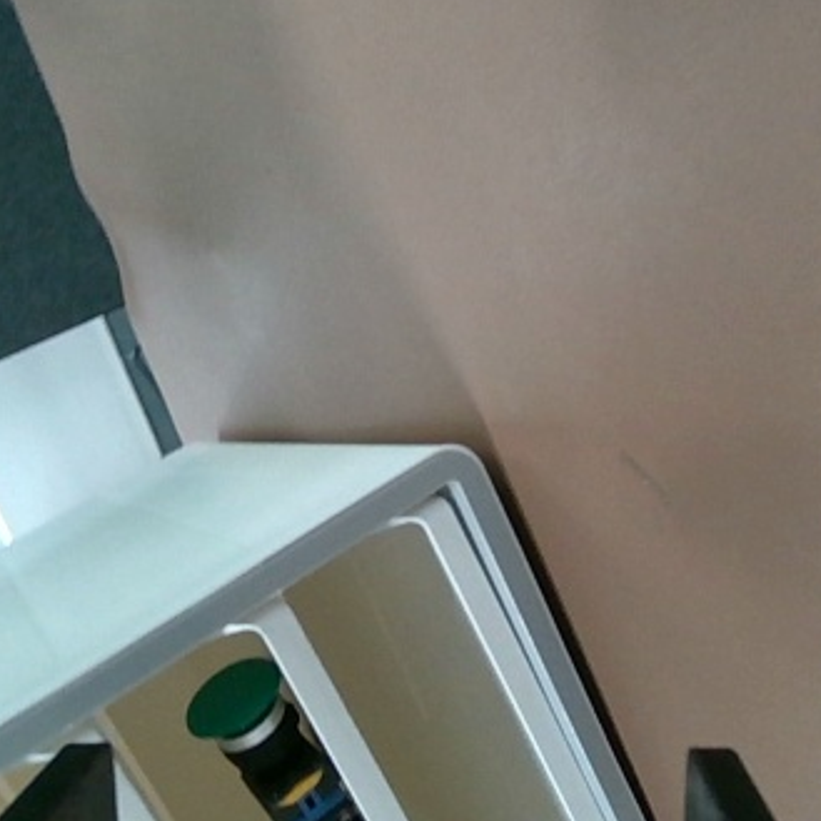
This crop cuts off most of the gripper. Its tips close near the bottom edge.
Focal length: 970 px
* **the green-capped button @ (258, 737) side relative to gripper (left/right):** left
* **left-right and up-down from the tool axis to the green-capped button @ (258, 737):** left: 6.5cm, then down: 6.5cm
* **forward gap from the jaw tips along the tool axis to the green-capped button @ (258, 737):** 18.4cm
